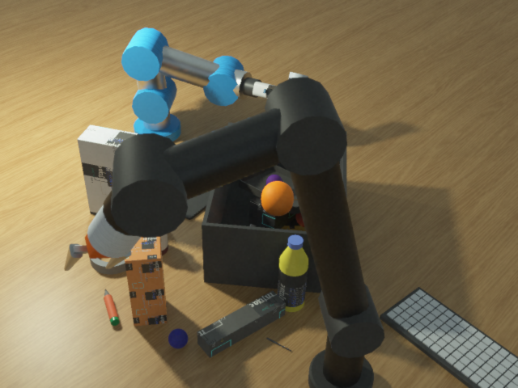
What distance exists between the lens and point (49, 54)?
2.334 metres

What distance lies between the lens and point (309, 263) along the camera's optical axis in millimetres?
1425

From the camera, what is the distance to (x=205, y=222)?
1.396 meters

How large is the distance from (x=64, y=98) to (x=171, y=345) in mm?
1075

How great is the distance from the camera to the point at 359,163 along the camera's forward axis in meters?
1.866

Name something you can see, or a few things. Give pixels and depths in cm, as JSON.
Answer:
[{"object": "ball", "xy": [178, 339], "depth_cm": 132.5}, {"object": "box", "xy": [146, 282], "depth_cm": 131.8}]

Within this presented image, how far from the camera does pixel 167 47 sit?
5.940ft

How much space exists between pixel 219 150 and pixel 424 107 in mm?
1400

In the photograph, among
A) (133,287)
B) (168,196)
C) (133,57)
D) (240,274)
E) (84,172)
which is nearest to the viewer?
(168,196)

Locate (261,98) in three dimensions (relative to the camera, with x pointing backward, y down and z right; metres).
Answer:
(-2.134, -0.306, 0.006)

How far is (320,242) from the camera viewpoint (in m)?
1.010

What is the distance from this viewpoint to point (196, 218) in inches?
65.57

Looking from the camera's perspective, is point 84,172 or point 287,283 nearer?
point 287,283

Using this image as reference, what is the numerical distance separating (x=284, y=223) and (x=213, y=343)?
0.393 metres

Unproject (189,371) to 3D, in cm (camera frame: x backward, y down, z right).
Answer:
(-130.7, 34.7, -13.5)

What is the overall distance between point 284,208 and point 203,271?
0.737 ft

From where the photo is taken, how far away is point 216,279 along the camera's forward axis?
58.46 inches

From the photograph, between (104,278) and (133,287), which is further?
(104,278)
